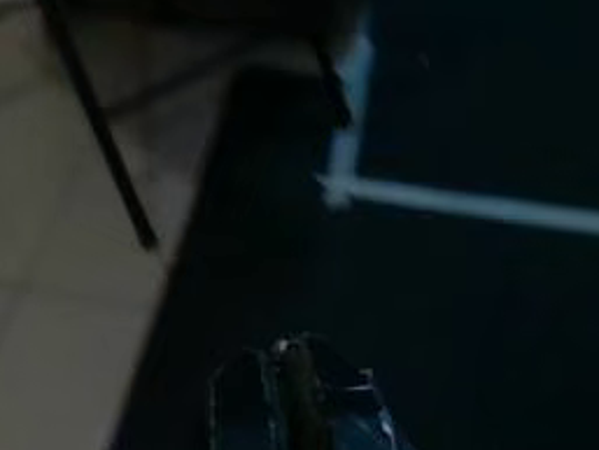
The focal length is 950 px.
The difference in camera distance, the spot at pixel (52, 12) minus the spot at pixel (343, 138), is -242mm.
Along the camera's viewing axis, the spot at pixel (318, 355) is 105mm out.
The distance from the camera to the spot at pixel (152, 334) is 1093mm.
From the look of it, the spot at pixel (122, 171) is 1174mm from the camera.
